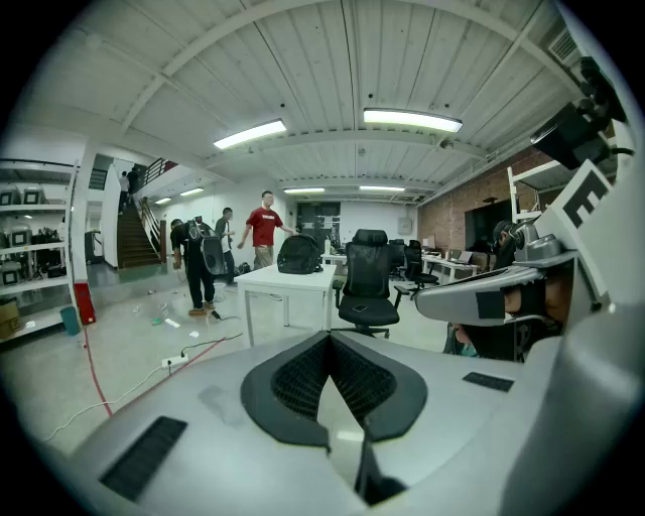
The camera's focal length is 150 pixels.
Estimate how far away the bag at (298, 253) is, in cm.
115.6
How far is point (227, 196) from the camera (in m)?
4.05
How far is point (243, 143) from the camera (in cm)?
236.2
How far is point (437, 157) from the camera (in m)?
2.39
